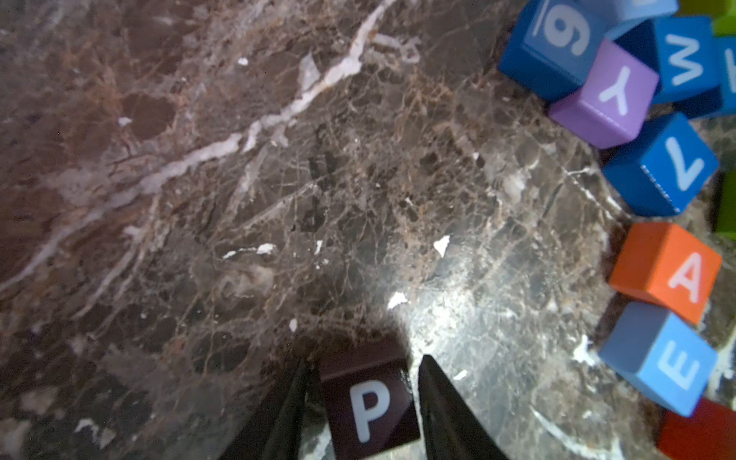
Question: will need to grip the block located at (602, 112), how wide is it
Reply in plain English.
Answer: The breadth of the block located at (602, 112) is about 0.029 meters.

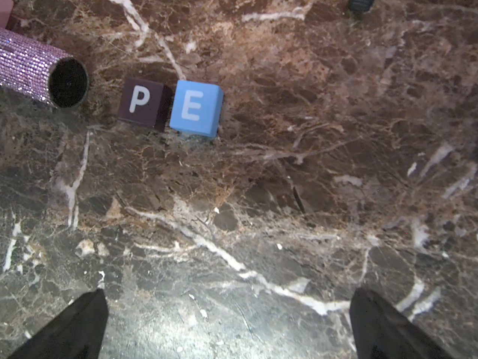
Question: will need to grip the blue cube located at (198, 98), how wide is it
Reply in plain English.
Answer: The breadth of the blue cube located at (198, 98) is about 0.032 meters.

